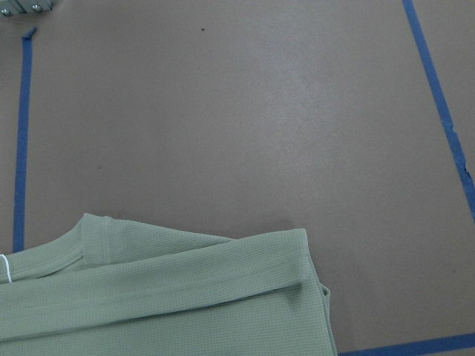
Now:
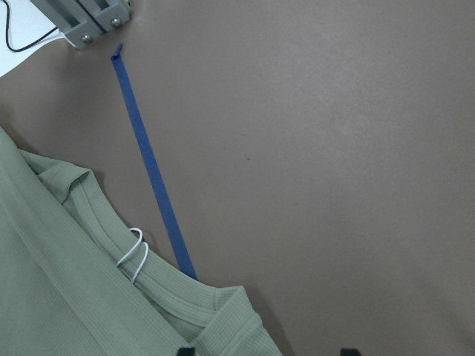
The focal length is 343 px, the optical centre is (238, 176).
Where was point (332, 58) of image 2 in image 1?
[193, 108]
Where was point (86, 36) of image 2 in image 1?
[5, 10]
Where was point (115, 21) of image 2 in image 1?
[36, 6]
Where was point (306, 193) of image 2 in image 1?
[129, 209]
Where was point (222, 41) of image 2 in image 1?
[119, 59]
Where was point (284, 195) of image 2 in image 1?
[114, 205]
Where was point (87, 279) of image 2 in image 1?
out of view
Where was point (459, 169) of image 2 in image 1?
[238, 226]
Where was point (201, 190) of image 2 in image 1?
[54, 180]
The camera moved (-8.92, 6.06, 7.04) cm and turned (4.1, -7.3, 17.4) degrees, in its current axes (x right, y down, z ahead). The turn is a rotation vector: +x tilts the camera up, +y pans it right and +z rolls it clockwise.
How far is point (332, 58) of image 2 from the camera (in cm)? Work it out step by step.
Match in image 1: (193, 108)
Lens distortion: small
Without the rotation = (193, 108) rotated by (-4.1, 7.3, -17.4) degrees = (222, 143)
Parallax in x = 222 − 332 = -110 px
Pixels from centre = 222 − 238 = -16 px
Depth = (focal length × move right − pixels from centre × move ahead) / parallax = (343 × (-8.92) − (-16) × 7.04) / (-110) = (-3059.56 − (-112.64)) / (-110) = -2946.92 / (-110) = 26.8 cm
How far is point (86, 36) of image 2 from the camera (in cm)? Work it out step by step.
Match in image 1: (5, 10)
Lens distortion: small
Without the rotation = (5, 10) rotated by (-4.1, 7.3, -17.4) degrees = (37, 113)
Parallax in y = 113 − 36 = 77 px
Pixels from centre = 113 − 176 = -63 px
Depth = (focal length × move down − pixels from centre × move ahead) / parallax = (343 × 6.06 − (-63) × 7.04) / 77 = (2078.58 − (-443.52)) / 77 = 2522.1 / 77 = 32.8 cm
